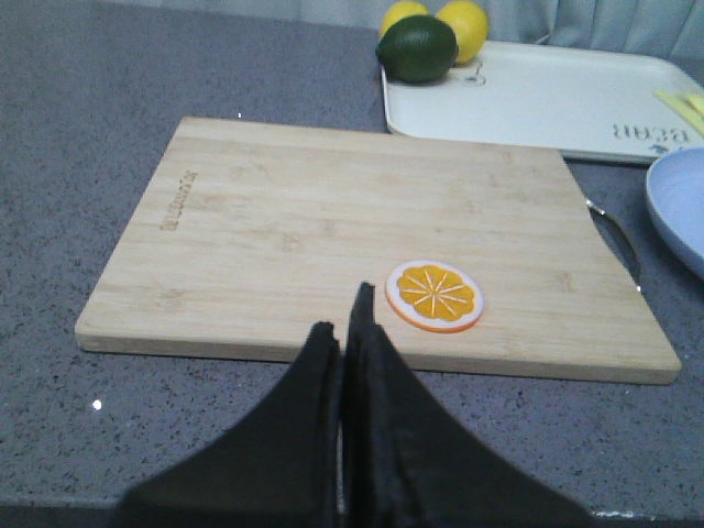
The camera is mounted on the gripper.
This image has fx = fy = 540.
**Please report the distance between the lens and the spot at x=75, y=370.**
Close to 280 millimetres.

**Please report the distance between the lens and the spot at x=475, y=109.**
Close to 568 millimetres.

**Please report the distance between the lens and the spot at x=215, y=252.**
Close to 336 millimetres.

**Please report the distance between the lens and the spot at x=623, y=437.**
Close to 279 millimetres.

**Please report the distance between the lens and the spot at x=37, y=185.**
Close to 401 millimetres.

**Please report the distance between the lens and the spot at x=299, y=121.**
Close to 518 millimetres.

